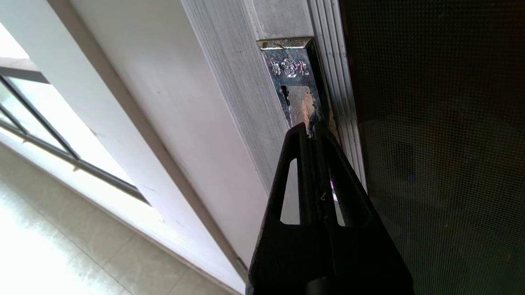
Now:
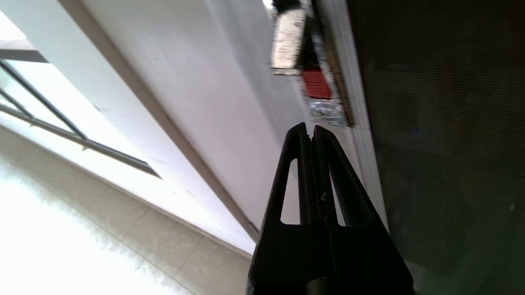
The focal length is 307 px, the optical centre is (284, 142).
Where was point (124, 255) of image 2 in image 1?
[103, 283]
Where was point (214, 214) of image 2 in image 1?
[202, 247]
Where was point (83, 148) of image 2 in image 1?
[75, 169]
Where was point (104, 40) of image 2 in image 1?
[108, 69]
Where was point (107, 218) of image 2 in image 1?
[90, 241]
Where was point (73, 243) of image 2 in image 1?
[51, 266]
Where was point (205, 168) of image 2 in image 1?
[197, 199]
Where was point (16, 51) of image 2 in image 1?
[19, 71]
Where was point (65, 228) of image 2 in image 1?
[45, 250]
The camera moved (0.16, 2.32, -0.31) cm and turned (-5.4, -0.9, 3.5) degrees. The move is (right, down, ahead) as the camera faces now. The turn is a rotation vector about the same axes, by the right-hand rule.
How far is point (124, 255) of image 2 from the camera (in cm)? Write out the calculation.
Same point in image 1: (103, 283)
Lens distortion: small
Without the rotation = (103, 283) rotated by (5.4, 0.9, -3.5) degrees = (124, 258)
Shift in y = 258 - 255 = 3 px, too small to triangulate
Depth: about 200.0 cm
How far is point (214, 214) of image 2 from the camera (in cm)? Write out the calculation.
Same point in image 1: (202, 247)
Lens distortion: small
Without the rotation = (202, 247) rotated by (5.4, 0.9, -3.5) degrees = (215, 220)
Shift in y = 220 - 214 = 6 px, too small to triangulate
Depth: about 135.7 cm
